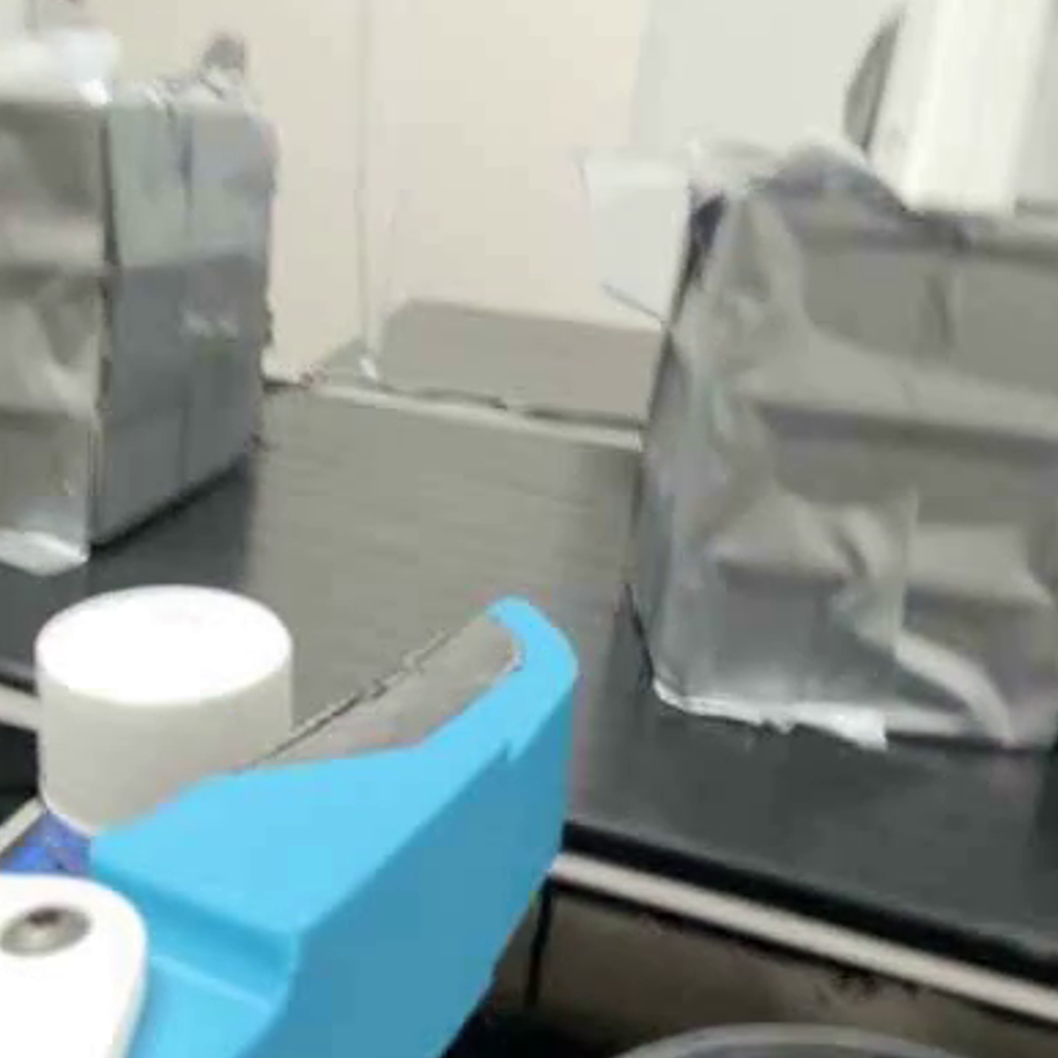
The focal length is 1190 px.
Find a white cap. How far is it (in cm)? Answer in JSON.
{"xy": [165, 694], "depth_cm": 18.4}
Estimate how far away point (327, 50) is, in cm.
113.1
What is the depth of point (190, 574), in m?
0.306
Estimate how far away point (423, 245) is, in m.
1.156
